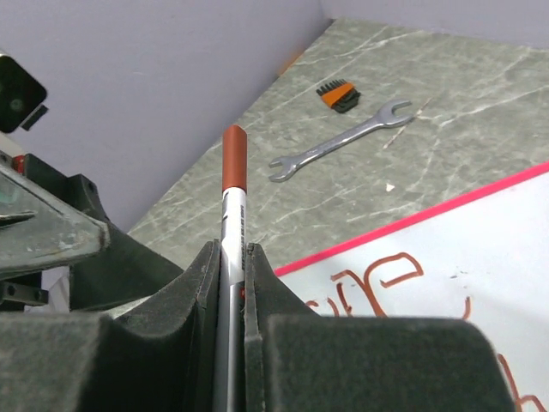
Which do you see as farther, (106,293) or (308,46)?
(308,46)

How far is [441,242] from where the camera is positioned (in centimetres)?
25.3

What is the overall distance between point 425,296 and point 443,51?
0.454 meters

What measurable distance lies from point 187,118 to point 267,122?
0.146 metres

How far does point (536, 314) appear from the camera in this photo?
240 millimetres

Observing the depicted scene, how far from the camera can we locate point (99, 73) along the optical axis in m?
0.536

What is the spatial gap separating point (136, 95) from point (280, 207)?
296mm

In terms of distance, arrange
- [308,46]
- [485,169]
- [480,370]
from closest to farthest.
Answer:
1. [480,370]
2. [485,169]
3. [308,46]

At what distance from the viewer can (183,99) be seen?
643 mm

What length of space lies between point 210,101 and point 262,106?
97 mm

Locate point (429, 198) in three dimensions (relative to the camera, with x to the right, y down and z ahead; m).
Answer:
(0.184, -0.009, 0.457)

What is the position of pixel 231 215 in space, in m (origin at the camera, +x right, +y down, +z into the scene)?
(-0.018, 0.004, 0.151)

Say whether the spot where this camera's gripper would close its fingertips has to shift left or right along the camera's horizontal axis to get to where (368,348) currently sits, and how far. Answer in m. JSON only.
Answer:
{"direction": "right", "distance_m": 0.024}

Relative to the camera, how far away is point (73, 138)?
0.552 metres

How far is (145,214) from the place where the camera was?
0.654 m

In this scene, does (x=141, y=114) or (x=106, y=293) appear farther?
(x=141, y=114)

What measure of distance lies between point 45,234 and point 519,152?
1.587ft

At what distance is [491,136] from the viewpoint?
468 millimetres

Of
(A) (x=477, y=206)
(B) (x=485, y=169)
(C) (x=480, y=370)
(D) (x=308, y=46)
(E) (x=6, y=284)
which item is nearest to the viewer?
(C) (x=480, y=370)

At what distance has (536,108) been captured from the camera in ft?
1.521

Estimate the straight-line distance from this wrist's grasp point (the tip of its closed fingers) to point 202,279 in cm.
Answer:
4.7

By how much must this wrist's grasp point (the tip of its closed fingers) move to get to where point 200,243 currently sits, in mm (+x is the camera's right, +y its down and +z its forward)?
(-98, 39, 414)

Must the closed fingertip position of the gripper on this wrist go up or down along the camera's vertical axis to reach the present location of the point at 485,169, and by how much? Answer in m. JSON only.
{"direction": "up", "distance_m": 0.061}

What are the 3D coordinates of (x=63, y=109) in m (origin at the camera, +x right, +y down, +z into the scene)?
(-0.311, -0.143, 0.526)

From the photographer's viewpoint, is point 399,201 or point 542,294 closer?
point 542,294

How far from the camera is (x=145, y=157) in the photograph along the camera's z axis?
0.646 metres

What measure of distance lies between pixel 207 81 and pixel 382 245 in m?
0.506
